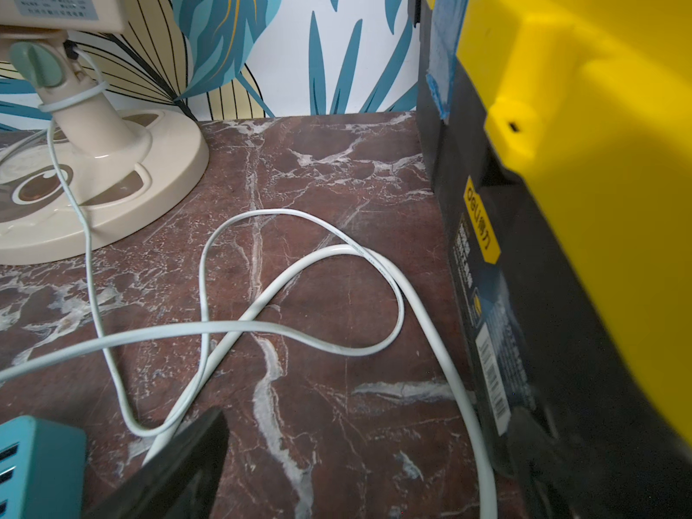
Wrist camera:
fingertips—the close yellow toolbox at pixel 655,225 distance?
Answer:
3.4in
